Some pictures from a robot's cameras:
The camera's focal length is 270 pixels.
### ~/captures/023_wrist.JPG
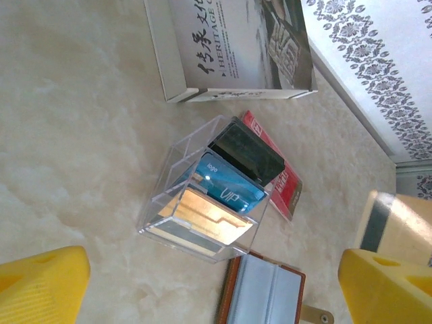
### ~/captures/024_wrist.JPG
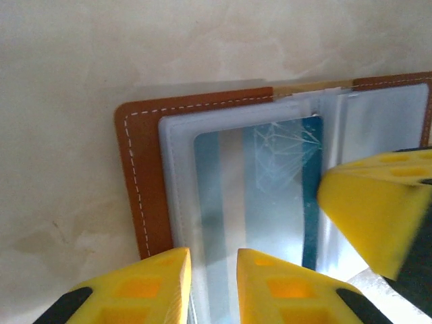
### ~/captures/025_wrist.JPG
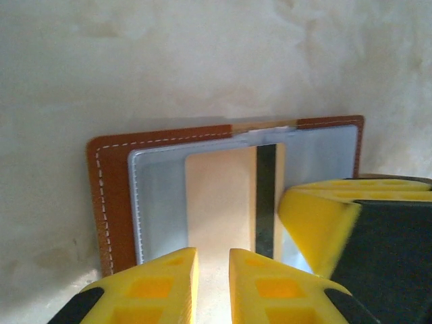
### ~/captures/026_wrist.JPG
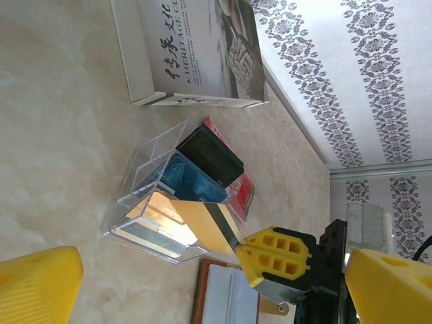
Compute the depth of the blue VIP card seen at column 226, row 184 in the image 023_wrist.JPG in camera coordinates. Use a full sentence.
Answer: The blue VIP card seen at column 226, row 184 in the image 023_wrist.JPG appears at a camera distance of 256 millimeters.
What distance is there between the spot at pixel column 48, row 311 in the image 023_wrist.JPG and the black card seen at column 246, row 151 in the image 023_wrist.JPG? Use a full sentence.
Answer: A straight line from the spot at pixel column 48, row 311 in the image 023_wrist.JPG to the black card seen at column 246, row 151 in the image 023_wrist.JPG would be 209 millimeters long.
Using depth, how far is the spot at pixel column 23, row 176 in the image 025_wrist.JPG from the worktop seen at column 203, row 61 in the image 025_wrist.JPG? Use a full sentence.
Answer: The vector from the spot at pixel column 23, row 176 in the image 025_wrist.JPG to the worktop seen at column 203, row 61 in the image 025_wrist.JPG has a length of 74 millimeters.
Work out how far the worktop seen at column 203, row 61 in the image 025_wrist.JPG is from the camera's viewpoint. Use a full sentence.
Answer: From where the picture was taken, the worktop seen at column 203, row 61 in the image 025_wrist.JPG is about 105 millimeters away.
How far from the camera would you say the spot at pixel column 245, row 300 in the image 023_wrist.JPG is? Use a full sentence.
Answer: The camera sees the spot at pixel column 245, row 300 in the image 023_wrist.JPG at a depth of 307 millimeters.
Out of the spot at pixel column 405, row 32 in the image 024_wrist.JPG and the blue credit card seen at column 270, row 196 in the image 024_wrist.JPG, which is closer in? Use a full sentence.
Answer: Of the spot at pixel column 405, row 32 in the image 024_wrist.JPG and the blue credit card seen at column 270, row 196 in the image 024_wrist.JPG, the lower depth value goes to the blue credit card seen at column 270, row 196 in the image 024_wrist.JPG.
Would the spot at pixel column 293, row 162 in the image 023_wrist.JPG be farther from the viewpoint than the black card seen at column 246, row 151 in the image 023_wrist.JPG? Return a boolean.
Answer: true
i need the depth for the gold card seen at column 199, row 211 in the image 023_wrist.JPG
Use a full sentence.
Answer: From where the picture was taken, the gold card seen at column 199, row 211 in the image 023_wrist.JPG is about 243 millimeters away.
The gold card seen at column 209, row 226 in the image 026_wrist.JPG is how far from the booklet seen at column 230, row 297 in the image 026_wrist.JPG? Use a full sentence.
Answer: The segment joining the booklet seen at column 230, row 297 in the image 026_wrist.JPG and the gold card seen at column 209, row 226 in the image 026_wrist.JPG has a length of 180 millimeters.
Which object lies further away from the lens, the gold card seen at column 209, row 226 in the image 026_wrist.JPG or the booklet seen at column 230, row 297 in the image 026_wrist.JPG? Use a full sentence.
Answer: Between the gold card seen at column 209, row 226 in the image 026_wrist.JPG and the booklet seen at column 230, row 297 in the image 026_wrist.JPG, the more distant from the lens is the booklet.
